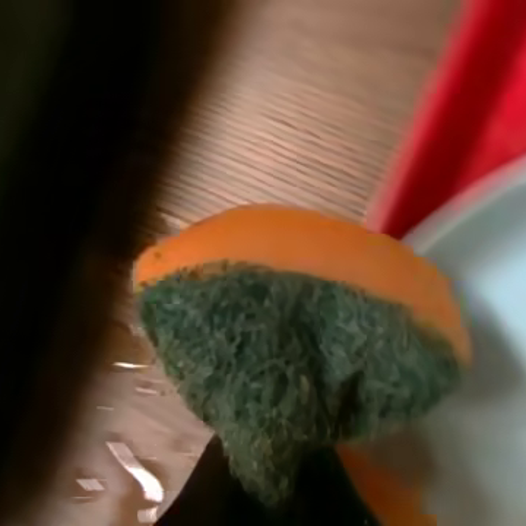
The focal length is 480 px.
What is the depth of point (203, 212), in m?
0.14
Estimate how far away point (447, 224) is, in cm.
10.3
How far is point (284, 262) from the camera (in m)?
0.07
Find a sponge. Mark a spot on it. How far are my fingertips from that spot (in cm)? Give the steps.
Where the fingertips would meet: pixel (269, 432), depth ≈ 9.5 cm
Sponge: pixel (300, 319), depth ≈ 6.8 cm
Ahead = object depth − fingertip depth = 6.8 − 9.5 = -2.7 cm
Right of the fingertips ≈ 0.5 cm
Down from the fingertips ≈ -2.6 cm
Total distance = √(ahead² + right² + down²) = √((-2.7)² + 0.5² + (-2.6)²) = 3.8 cm
